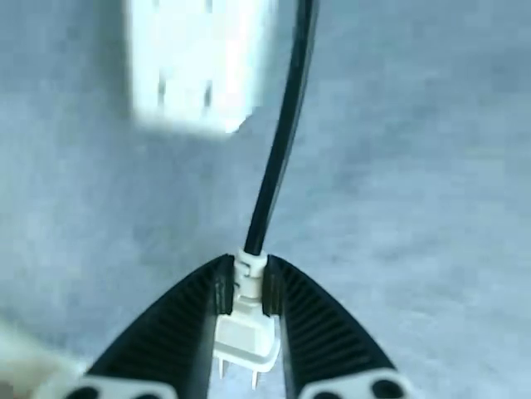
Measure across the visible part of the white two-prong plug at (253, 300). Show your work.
Actual span ≈ 4.0 cm
Opposite edges: (242, 366), (262, 255)
Span in pixels = sqrt((262 - 242)^2 + (366 - 255)^2) = 113 px
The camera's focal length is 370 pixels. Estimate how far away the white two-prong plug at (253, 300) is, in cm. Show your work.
Distance from the camera = focal length * actual span / span in pixels = 370 * 4.0 / 113 = 13.1 cm
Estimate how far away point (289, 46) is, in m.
0.097
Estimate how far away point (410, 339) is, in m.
0.154
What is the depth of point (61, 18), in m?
0.100
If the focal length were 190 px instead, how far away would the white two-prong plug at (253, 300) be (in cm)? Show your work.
Distance from the camera = focal length * actual span / span in pixels = 190 * 4.0 / 113 = 6.7 cm
